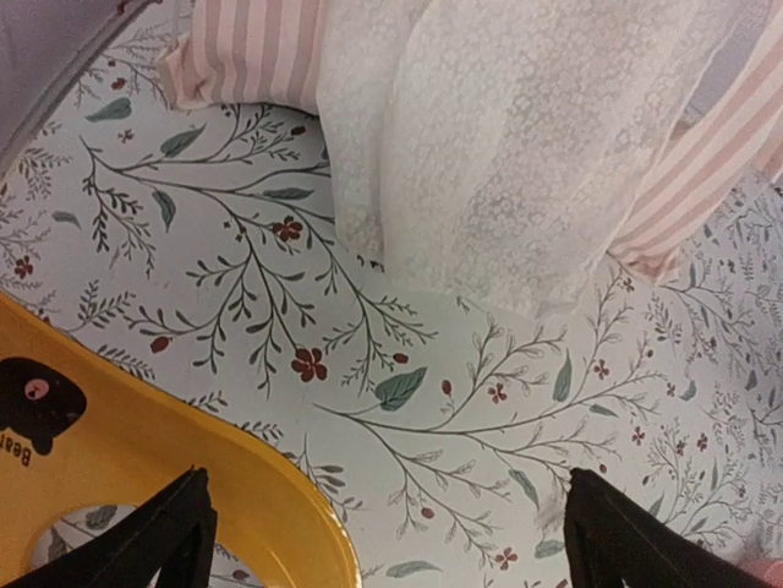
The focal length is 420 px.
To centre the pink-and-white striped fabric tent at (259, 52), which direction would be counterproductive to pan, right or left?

right

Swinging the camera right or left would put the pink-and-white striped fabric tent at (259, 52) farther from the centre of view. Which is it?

right

